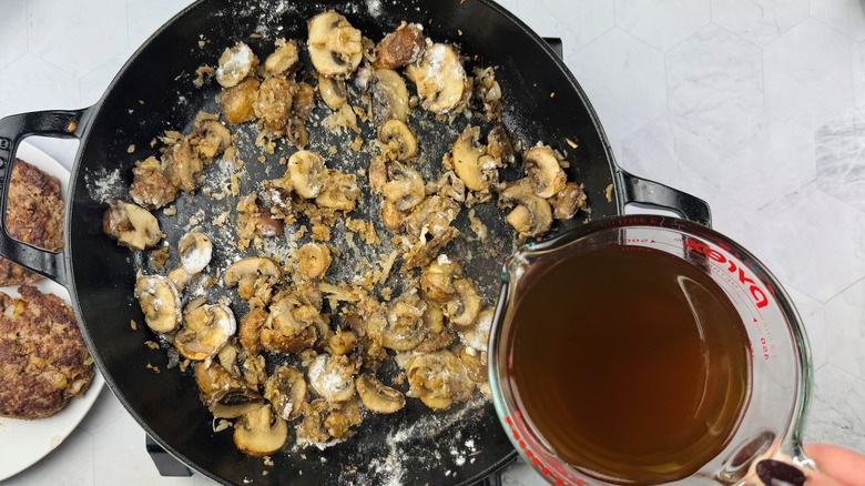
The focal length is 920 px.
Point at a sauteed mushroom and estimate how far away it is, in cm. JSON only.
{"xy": [439, 79], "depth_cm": 54.9}
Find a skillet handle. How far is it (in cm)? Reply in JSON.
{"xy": [662, 198], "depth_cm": 48.2}
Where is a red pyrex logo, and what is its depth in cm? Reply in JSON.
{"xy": [732, 270], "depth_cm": 41.8}
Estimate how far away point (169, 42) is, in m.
0.53
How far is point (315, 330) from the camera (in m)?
0.54
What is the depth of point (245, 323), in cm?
54.3
